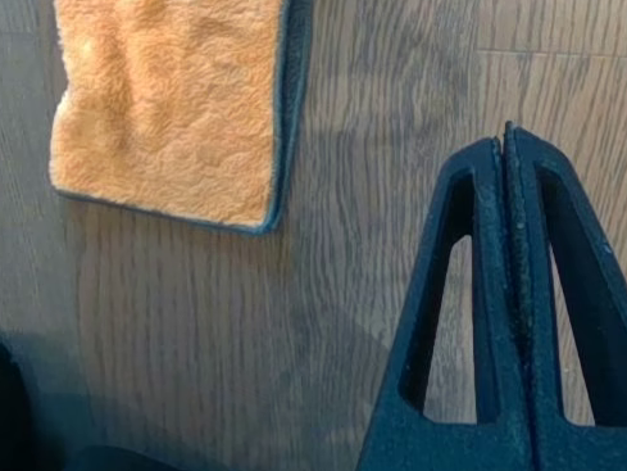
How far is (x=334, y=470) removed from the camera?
59.2 cm

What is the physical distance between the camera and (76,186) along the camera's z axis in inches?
20.65

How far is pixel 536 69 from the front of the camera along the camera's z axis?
452mm

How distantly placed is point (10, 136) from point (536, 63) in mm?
317

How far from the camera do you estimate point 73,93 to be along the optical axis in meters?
0.497

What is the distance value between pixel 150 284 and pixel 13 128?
0.125 metres

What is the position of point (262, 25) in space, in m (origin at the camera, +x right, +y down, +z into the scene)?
(-0.027, -0.116, 0.460)

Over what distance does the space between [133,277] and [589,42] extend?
1.044ft

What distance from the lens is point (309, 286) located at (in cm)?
53.5

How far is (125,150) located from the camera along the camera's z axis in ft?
1.672

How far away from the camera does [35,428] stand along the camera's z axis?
619mm

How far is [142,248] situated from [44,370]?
123 millimetres

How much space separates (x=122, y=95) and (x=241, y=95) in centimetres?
6.9

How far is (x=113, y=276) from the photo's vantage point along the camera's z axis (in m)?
0.557

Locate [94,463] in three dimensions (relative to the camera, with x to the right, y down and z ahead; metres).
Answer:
(-0.140, 0.149, 0.577)

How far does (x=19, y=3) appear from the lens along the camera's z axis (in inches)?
19.36

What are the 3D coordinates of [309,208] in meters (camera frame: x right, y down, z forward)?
(-0.001, -0.017, 0.512)

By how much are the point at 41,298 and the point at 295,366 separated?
0.560 ft
